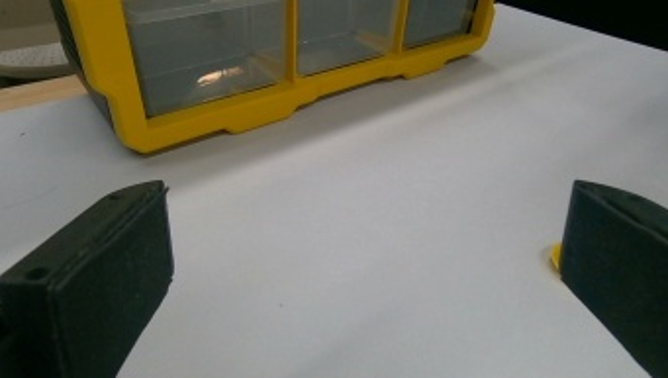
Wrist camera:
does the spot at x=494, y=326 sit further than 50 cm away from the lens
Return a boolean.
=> false
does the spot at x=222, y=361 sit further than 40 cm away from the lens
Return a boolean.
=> false
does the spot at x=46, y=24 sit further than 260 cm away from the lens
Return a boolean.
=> false
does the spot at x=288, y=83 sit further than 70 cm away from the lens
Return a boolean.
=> false
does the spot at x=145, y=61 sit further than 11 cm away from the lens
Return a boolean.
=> true
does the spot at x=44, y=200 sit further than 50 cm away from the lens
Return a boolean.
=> false
